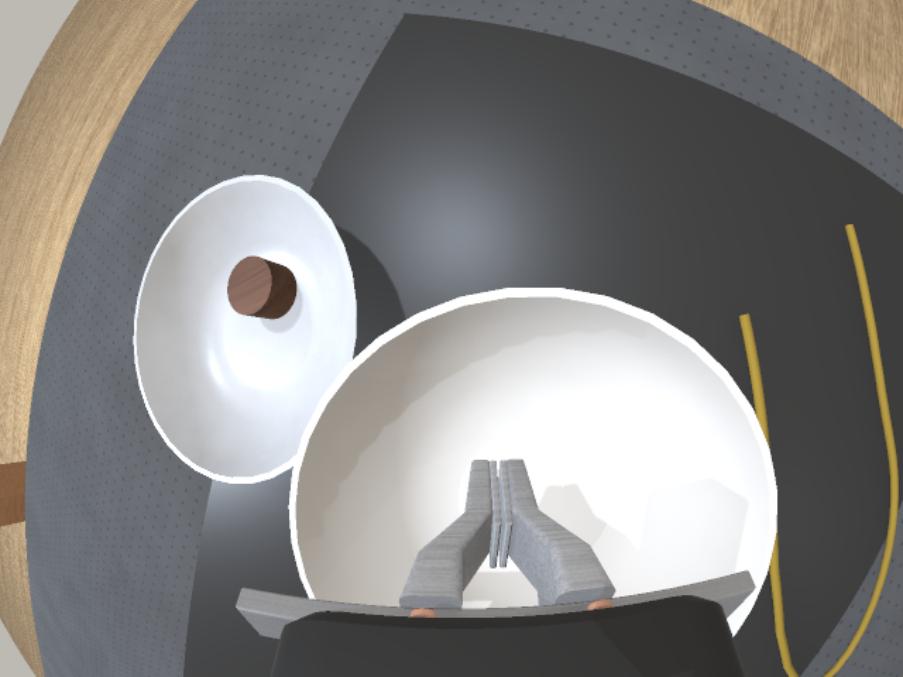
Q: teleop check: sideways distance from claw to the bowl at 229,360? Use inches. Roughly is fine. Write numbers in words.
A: Left six inches.
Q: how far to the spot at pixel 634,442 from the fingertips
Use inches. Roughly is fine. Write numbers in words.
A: Three inches.
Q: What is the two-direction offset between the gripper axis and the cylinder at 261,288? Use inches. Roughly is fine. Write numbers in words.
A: Left four inches / up one inch.
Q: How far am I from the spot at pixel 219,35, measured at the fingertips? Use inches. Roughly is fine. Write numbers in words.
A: Fifteen inches.
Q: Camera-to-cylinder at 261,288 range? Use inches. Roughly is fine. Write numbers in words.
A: Eight inches.
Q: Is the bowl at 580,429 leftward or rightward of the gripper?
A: Right.
